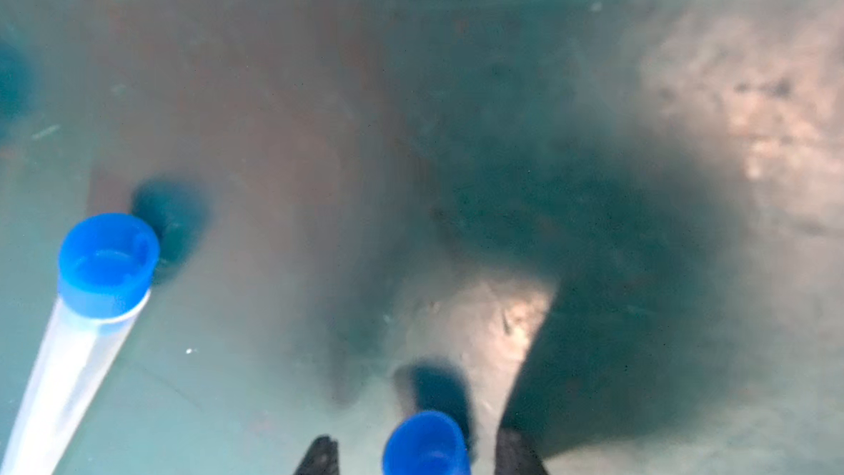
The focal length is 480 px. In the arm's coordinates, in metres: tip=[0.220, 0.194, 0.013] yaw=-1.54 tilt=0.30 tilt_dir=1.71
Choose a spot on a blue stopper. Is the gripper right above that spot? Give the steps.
Blue stopper: pixel (427, 473)
Where the gripper would land: (408, 469)
Offset right in the picture ≈ 0.005 m
Offset up in the picture ≈ 0.006 m
Picture right, in the arm's axes = (cos(yaw), sin(yaw)) = (cos(-1.54), sin(-1.54)) = (0.031, -1.000)
Picture up, in the arm's axes = (-sin(yaw), cos(yaw)) = (1.000, 0.031)
Move = offset right · picture right + offset up · picture up = 0.005 · (0.031, -1.000) + 0.006 · (1.000, 0.031) = (0.006, -0.005) m
Goal = tip + move = (0.220, 0.194) + (0.006, -0.005) = (0.226, 0.189) m
Length of the move = √(0.006² + (-0.005)²) = 0.008 m
Lined up (within 0.02 m)? 0.008 < 0.02, so yes
